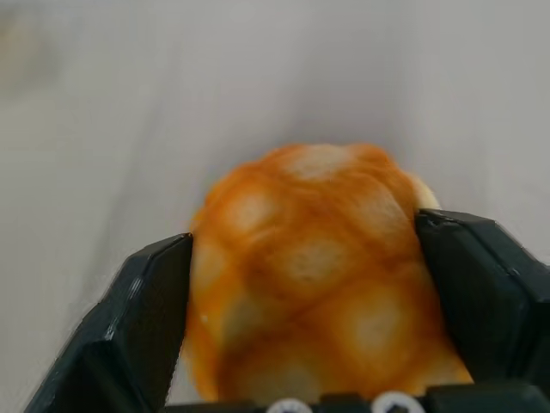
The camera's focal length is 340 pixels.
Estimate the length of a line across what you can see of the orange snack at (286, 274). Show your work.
Physical size ≈ 6.0 cm
Edges: (190, 279), (427, 268)
Size in pixels = √((427 - 190)² + (279 - 268)²) = 237 px
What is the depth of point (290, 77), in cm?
13.9
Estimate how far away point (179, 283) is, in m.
0.09
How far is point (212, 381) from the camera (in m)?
0.08
